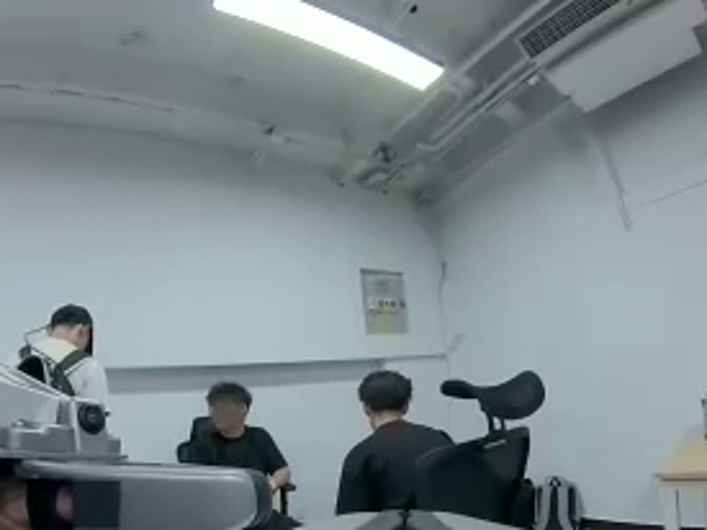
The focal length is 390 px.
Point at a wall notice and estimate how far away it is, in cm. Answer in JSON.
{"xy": [379, 302], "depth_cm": 337.4}
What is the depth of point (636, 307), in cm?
239.3
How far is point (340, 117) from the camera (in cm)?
288.3
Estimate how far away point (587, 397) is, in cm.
265.9
